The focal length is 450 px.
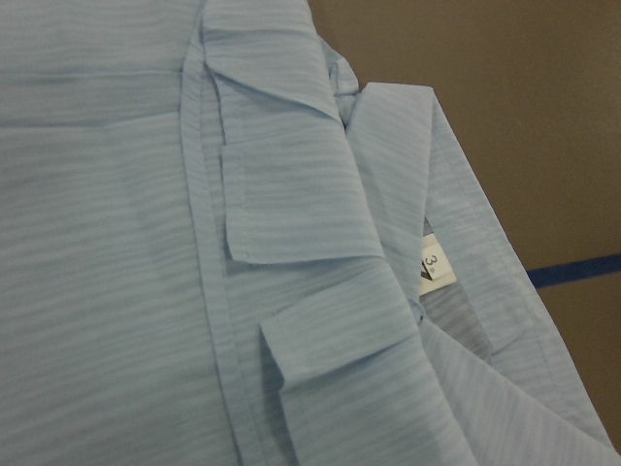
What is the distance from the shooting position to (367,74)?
24.6 cm

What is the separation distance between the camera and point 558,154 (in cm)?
26.4

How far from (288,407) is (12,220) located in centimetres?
12.5

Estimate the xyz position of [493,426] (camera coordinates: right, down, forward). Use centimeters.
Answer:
(7.7, 8.3, 19.1)

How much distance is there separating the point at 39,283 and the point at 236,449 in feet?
0.305

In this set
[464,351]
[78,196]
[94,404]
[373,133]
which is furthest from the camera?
[373,133]

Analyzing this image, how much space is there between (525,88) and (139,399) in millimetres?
270

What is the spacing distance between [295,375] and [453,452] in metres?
0.069

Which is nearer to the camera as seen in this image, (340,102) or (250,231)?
(250,231)

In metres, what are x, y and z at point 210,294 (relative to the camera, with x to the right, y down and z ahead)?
(-0.040, 0.025, 0.177)

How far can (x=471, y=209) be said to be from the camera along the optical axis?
0.230m

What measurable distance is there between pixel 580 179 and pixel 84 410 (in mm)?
275

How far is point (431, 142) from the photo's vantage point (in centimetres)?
24.0

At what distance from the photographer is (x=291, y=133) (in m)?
0.215

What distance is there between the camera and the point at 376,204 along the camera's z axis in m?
0.215

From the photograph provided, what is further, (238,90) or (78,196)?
(238,90)

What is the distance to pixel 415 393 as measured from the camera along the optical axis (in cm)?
18.0

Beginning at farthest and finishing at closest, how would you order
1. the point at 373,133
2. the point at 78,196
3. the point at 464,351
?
the point at 373,133
the point at 464,351
the point at 78,196

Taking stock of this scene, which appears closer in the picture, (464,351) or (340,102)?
(464,351)

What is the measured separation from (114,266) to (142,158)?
49 mm

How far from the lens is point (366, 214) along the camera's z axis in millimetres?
203

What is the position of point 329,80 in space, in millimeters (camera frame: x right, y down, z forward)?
(9, -78, 231)

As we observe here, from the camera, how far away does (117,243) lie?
0.175 meters
